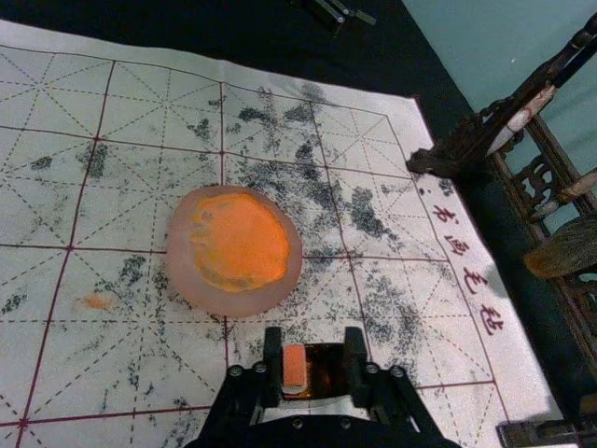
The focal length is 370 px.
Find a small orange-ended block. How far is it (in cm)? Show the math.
Position in the image: (296, 367)
Opposite edges: (295, 343), (295, 387)
Size in the image = 387 − 343 = 44 px
Actual size ≈ 1.6 cm
Depth = focal length × actual size ÷ size in the image = 370 × 1.6 ÷ 44 = 13.5 cm
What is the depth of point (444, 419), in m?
0.242
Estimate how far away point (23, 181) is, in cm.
24.8
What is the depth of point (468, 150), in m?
0.367
